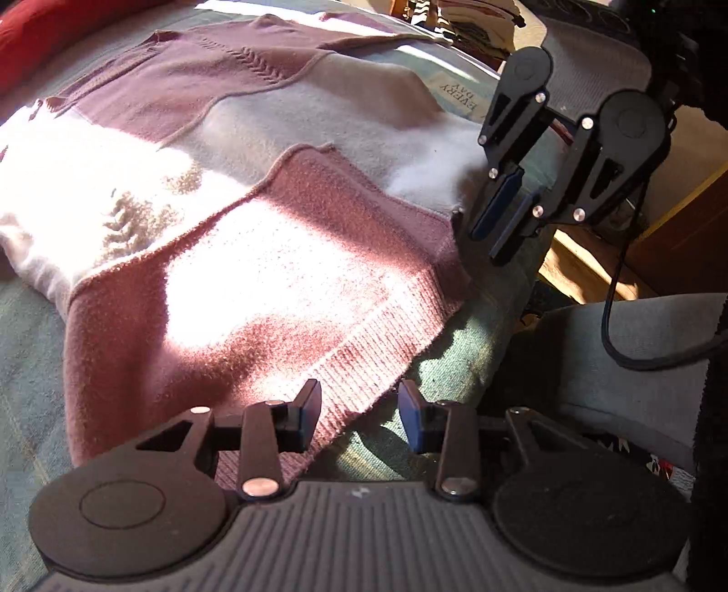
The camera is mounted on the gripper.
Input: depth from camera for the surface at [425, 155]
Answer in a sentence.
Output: Relative to the camera, the surface at [425, 155] sits at a depth of 29.1 centimeters.
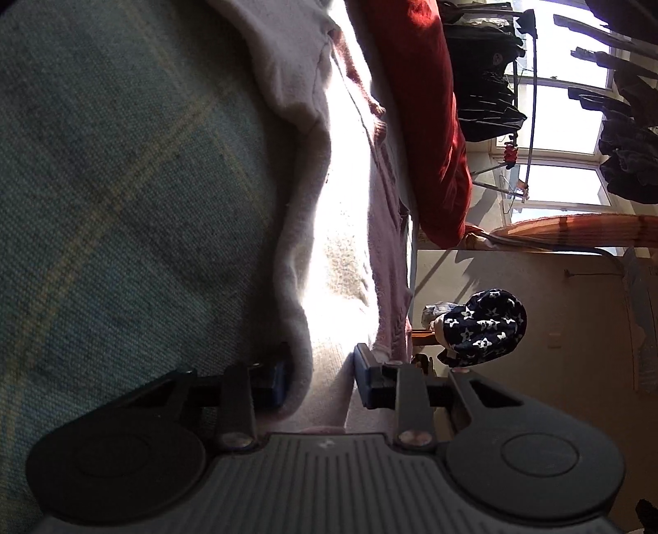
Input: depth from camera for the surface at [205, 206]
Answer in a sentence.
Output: Relative to the camera, the surface at [205, 206] sits at a depth of 10.9 centimeters.
